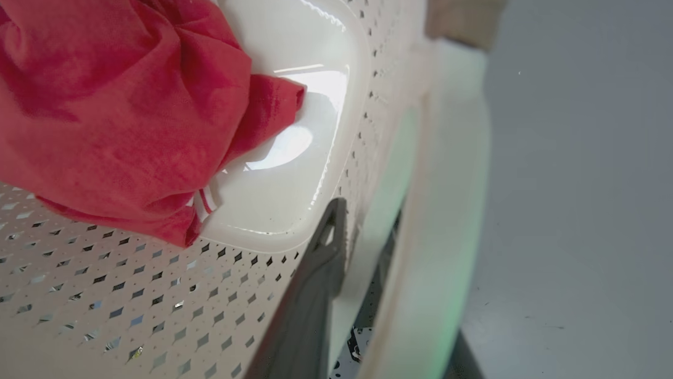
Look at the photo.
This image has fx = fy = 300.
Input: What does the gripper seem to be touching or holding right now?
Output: The rim of the basket
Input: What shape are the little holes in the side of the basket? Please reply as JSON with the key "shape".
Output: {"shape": "diamond"}
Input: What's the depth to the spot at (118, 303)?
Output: 20.7 centimetres.
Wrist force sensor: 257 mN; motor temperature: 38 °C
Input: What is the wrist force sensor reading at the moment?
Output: The wrist force sensor is reading 257 mN.
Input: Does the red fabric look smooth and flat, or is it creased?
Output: The red fabric is creased, with folds running across it.
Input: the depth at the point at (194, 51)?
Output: 19.0 centimetres.
